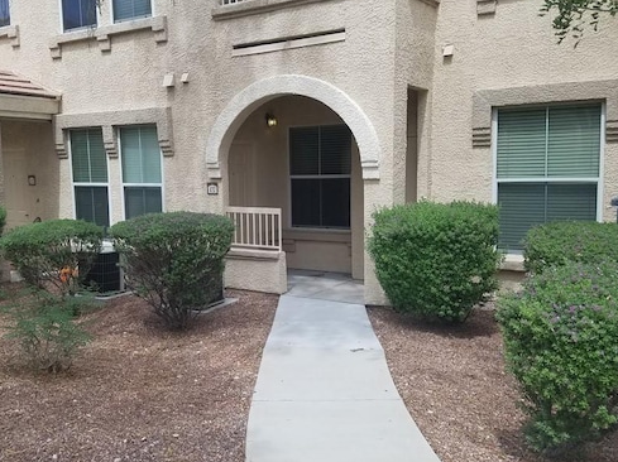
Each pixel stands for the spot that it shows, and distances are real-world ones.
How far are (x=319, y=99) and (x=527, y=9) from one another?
2.87 m

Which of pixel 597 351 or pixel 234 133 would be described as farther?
pixel 234 133

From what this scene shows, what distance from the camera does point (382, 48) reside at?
7672 millimetres

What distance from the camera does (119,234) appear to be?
6.59 meters

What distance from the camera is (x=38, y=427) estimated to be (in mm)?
4282

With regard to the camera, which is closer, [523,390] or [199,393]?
[523,390]

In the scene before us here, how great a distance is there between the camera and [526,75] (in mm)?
7954

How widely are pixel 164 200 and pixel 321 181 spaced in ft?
8.89

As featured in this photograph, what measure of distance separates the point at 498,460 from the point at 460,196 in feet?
16.4

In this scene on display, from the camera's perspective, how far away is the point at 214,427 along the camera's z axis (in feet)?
14.4

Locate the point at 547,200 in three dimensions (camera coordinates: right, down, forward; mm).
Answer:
(3086, -402, 8044)

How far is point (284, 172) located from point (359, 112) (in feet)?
10.4

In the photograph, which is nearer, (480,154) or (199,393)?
(199,393)

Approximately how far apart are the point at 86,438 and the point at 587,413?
10.5ft

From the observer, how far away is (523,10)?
792 cm

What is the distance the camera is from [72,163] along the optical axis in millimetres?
11128

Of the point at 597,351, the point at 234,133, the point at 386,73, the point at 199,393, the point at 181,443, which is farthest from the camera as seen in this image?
the point at 234,133

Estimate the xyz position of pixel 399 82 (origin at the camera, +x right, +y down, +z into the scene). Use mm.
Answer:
(1150, -1885, 7759)

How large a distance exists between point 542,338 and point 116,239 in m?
4.70

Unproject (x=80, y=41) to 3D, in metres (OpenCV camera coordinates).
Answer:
(-4.05, -3.37, 10.49)

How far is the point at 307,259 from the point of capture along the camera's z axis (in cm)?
1089

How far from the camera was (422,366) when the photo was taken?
5908 millimetres

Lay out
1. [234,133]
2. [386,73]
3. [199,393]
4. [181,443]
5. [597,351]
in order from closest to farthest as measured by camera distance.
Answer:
[597,351] < [181,443] < [199,393] < [386,73] < [234,133]
